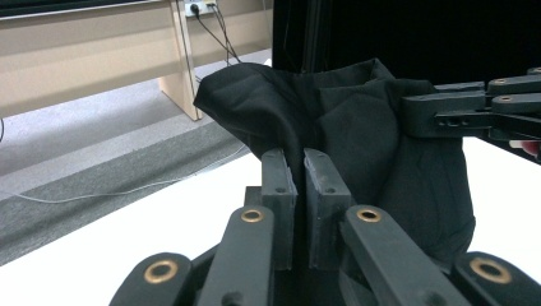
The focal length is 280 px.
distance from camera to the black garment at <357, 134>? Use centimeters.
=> 15.3 cm.
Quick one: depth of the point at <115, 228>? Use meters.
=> 0.329 m.
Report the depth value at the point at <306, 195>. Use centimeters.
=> 9.8 cm.
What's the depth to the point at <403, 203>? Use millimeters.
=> 153 mm.
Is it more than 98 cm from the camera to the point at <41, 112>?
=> Yes.
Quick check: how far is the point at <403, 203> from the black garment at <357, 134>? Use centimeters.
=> 4.6 cm.
